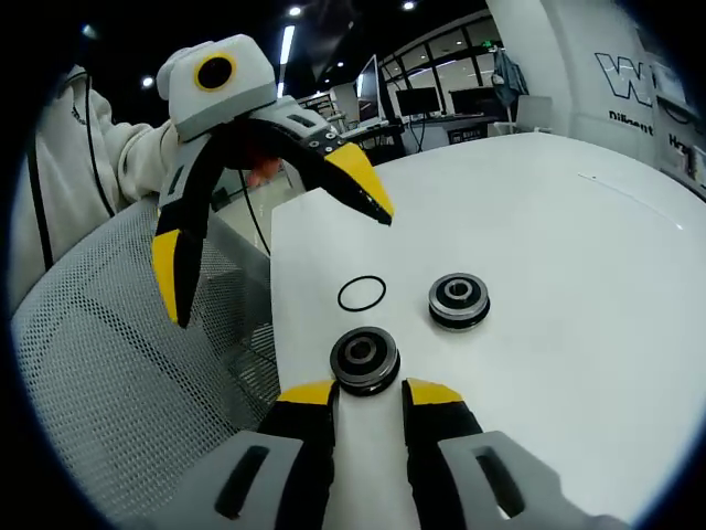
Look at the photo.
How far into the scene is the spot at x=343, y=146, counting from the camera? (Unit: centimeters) 11
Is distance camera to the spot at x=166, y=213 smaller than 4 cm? nope
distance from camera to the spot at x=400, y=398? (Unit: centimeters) 12
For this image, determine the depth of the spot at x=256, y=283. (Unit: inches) 11
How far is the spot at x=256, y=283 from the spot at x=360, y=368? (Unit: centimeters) 22
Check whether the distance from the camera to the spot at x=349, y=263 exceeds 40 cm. nope
